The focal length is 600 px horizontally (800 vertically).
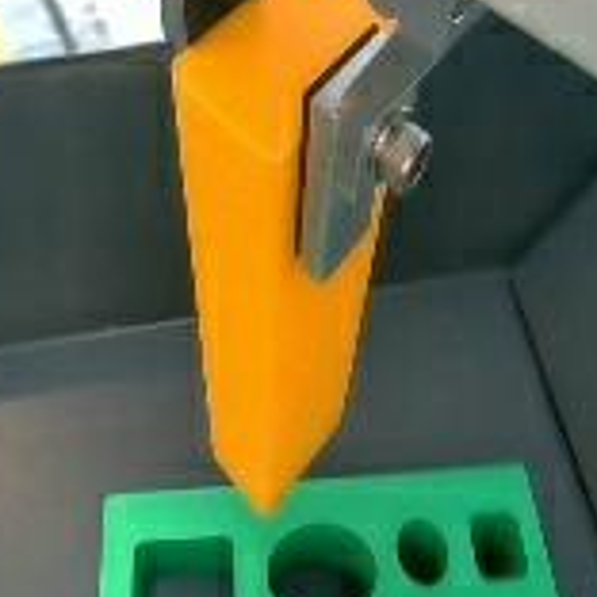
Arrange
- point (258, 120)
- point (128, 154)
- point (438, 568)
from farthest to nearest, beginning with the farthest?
point (128, 154)
point (438, 568)
point (258, 120)

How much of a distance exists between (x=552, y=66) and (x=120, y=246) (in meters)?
0.28

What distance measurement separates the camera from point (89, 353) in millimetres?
407

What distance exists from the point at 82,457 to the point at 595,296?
0.34 meters

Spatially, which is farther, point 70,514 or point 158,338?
point 158,338

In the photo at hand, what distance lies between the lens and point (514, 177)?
0.41 m

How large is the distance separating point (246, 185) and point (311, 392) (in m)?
0.09

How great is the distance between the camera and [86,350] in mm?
408

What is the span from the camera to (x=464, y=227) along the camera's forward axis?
42.8 cm

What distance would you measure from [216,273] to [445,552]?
8.37 inches

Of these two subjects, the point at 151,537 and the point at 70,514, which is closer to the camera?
the point at 151,537

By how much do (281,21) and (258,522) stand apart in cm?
22.8

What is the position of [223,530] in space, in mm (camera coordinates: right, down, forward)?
(-39, 91, 310)

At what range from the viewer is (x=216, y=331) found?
0.571 ft

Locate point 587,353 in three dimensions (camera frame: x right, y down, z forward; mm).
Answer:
(182, 26, 396)

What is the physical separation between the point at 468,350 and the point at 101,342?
25.7 centimetres

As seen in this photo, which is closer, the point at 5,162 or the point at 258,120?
the point at 258,120

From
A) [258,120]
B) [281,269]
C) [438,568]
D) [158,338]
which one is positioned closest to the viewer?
[258,120]

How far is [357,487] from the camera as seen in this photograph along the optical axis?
325mm

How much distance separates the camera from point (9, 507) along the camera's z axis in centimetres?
35.6

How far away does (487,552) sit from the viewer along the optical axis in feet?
1.14

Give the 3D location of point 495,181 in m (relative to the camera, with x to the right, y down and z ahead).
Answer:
(0.129, -0.058, 0.410)

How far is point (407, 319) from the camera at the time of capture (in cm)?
43.5
